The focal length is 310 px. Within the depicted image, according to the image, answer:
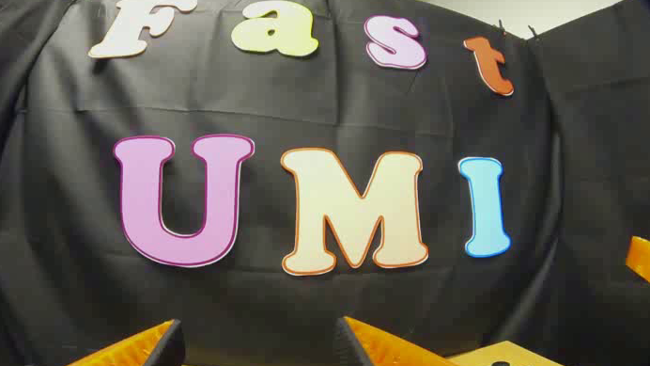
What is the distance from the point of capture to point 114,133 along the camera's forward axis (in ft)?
1.746

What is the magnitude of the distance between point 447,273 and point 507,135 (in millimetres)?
452

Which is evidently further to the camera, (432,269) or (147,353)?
(432,269)

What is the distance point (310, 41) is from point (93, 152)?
583 millimetres

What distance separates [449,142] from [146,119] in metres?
0.694

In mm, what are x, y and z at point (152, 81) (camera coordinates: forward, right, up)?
(565, -378, 271)

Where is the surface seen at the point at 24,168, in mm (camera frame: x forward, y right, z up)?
(472, -742, 54)

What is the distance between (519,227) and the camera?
711mm

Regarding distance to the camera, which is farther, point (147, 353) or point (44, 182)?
point (44, 182)

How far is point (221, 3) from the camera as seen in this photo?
0.635 meters

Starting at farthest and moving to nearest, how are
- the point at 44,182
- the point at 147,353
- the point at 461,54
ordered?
1. the point at 461,54
2. the point at 44,182
3. the point at 147,353

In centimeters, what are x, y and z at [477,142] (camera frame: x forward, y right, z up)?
(70.6, 40.1, 11.9)

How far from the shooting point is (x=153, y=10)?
60.5cm

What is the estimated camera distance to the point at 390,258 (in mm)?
616

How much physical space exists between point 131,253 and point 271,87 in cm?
50.3

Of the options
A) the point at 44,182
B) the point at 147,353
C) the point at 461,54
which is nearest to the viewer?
the point at 147,353

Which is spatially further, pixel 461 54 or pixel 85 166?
pixel 461 54

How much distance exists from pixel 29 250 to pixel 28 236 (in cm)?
4.3

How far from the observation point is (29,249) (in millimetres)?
460

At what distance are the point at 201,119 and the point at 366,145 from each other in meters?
0.350

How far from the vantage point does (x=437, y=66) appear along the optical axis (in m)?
0.711

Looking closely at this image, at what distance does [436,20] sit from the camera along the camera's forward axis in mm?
756

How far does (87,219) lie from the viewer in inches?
19.48
